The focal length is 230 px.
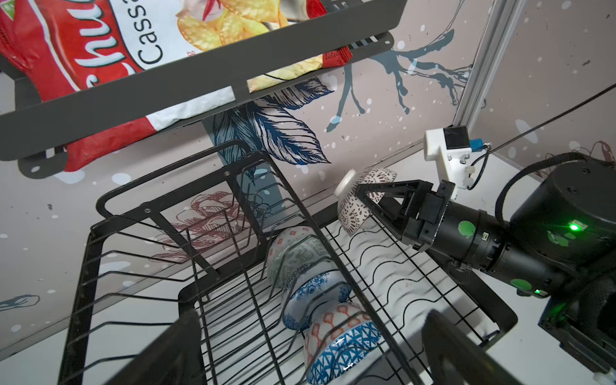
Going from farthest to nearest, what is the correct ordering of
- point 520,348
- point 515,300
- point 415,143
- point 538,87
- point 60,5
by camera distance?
point 415,143, point 538,87, point 515,300, point 520,348, point 60,5

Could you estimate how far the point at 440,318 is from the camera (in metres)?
0.08

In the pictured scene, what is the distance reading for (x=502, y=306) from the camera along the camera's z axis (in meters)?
0.31

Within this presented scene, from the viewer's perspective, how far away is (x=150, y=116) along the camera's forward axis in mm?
199

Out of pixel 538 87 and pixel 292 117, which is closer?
pixel 292 117

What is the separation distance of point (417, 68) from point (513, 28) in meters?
0.22

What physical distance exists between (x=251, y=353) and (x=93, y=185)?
0.35 meters

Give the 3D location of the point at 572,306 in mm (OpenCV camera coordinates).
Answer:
(217, 87, 186)

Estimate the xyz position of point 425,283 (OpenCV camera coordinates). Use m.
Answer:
(0.196, 0.142, 0.382)

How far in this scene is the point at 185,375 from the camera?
85 mm

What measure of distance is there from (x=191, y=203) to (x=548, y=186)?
509 mm

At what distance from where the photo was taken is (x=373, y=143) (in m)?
0.59

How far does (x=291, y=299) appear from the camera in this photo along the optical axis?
0.31 m

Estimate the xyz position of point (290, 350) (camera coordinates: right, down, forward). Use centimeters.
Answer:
(-2.6, 22.8, 35.6)

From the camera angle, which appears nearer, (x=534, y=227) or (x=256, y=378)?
(x=534, y=227)

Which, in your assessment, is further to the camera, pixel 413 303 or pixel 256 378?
pixel 413 303

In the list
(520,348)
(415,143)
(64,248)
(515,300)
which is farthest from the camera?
(415,143)

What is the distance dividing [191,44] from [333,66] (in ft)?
0.46

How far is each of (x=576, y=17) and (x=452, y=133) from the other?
40.6 centimetres

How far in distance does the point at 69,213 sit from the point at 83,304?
0.874 ft

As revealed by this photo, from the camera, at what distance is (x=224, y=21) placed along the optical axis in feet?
0.65

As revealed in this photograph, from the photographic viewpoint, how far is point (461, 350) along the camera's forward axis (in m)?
0.07

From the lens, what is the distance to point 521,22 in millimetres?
474
